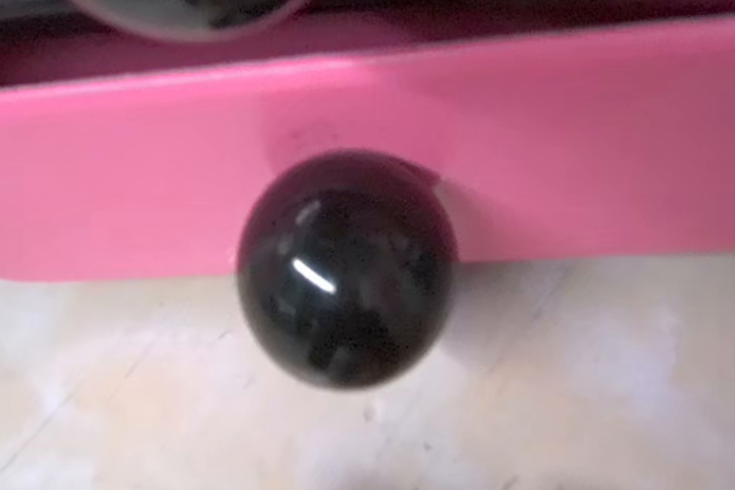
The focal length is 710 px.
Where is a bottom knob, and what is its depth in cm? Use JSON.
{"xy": [344, 260], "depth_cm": 8.8}
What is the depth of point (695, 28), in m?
0.077
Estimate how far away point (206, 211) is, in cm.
10.9
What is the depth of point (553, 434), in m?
0.117
